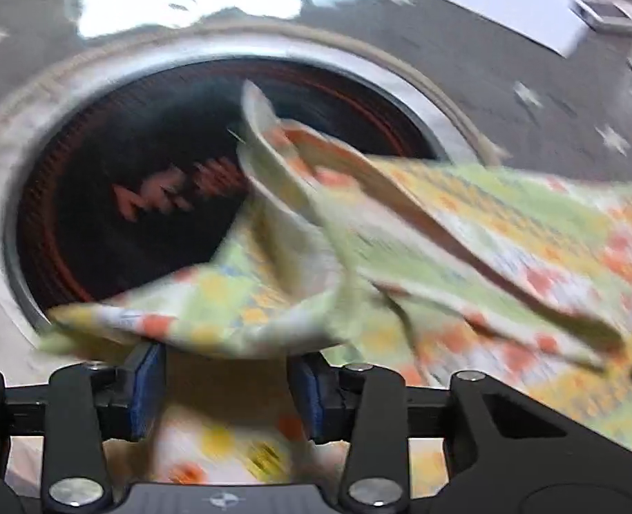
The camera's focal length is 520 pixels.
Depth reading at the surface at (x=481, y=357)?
The depth at the surface at (x=481, y=357) is 19.3 cm.
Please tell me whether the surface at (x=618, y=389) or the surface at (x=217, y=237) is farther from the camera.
As for the surface at (x=618, y=389) and the surface at (x=217, y=237), the farther away is the surface at (x=217, y=237).
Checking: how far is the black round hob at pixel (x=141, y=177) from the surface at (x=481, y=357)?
Measured point to point, the black round hob at pixel (x=141, y=177) and the surface at (x=481, y=357) are 18.1 cm apart.
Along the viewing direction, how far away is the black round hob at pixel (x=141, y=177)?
From the viewpoint of this photo, the black round hob at pixel (x=141, y=177) is 24.7 cm away.
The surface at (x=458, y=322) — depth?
Relative to the camera, the surface at (x=458, y=322) sits at a depth of 19.9 cm.
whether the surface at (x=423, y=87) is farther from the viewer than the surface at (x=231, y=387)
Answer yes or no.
yes
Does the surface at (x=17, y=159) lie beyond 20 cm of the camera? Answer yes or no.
yes
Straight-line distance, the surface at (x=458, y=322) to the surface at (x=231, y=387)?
The distance separating the surface at (x=458, y=322) and the surface at (x=231, y=387) is roughly 9.1 cm.
